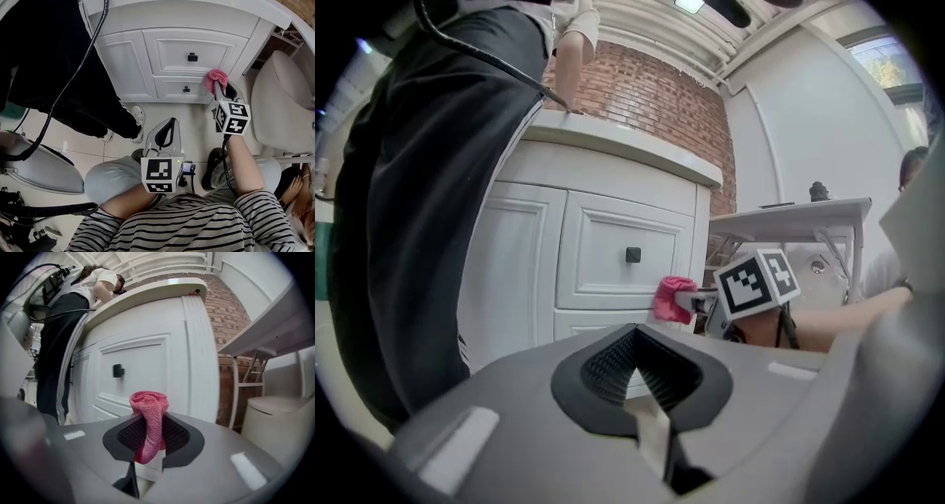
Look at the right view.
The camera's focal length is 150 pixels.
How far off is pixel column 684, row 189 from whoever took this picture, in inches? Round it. Looks like 13 in.
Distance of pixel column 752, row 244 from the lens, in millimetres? Somewhere near 941 mm.
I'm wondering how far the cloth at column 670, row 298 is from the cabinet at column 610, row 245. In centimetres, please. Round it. The distance is about 16 cm.
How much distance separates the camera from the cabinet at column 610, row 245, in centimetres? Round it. Its depth is about 29 cm.
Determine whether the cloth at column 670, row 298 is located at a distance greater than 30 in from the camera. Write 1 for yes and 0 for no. 0
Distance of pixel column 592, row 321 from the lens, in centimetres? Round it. The camera is 28 cm from pixel column 592, row 321.
